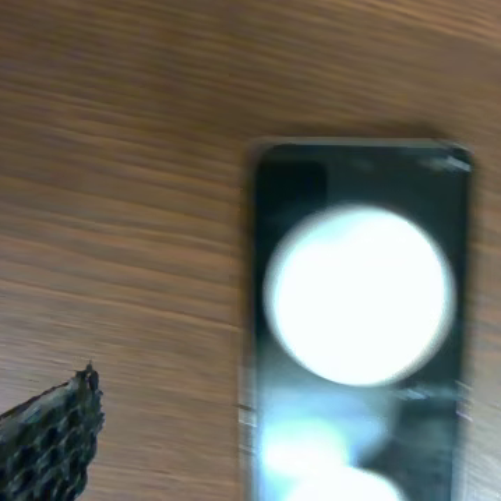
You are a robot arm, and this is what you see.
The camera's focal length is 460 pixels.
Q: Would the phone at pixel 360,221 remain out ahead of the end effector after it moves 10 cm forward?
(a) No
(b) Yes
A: a
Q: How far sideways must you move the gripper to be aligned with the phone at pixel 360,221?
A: right 15 mm
